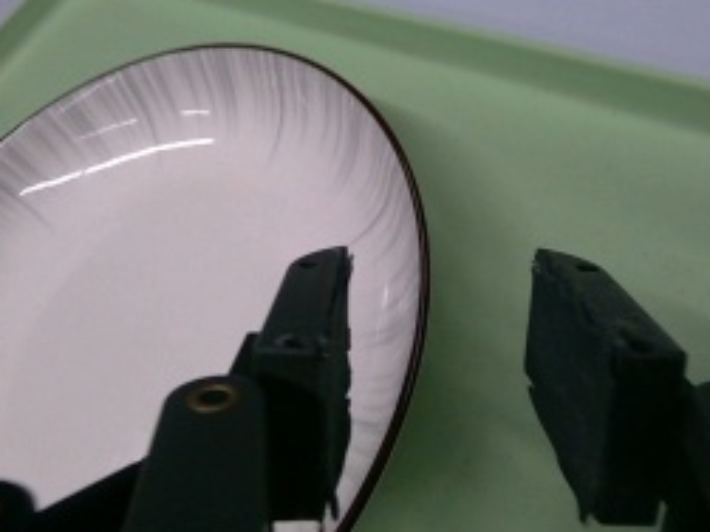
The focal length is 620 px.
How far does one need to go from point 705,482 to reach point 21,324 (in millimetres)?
213

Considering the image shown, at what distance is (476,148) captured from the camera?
179mm

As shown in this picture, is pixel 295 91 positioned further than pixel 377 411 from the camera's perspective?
Yes

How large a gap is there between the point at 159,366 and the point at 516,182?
118 millimetres

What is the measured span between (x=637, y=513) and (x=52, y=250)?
0.20 m

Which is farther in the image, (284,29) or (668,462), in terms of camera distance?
(284,29)

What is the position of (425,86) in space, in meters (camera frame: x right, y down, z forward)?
(0.023, -0.058, 0.196)

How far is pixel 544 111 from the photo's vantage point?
175 mm

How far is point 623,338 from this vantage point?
72mm

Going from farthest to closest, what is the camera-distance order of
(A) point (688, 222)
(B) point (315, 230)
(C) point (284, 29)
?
1. (C) point (284, 29)
2. (B) point (315, 230)
3. (A) point (688, 222)

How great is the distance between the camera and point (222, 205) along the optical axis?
20.4 centimetres

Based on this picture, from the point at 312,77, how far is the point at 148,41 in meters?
0.13

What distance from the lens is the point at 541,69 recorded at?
0.17 m

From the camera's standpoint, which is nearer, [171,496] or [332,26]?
[171,496]

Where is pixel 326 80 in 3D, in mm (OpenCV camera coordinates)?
(-8, -53, 173)

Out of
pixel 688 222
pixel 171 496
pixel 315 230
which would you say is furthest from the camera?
pixel 315 230

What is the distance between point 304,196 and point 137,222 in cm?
6.7

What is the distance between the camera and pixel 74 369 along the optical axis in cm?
20.0

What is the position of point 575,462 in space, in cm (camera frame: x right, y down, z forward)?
(3.0, 2.6, 8.2)

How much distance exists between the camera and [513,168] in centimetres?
17.2

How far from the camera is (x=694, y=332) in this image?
5.35 inches

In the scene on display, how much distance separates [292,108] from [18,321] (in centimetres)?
11.9

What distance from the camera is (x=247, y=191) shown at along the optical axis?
200mm
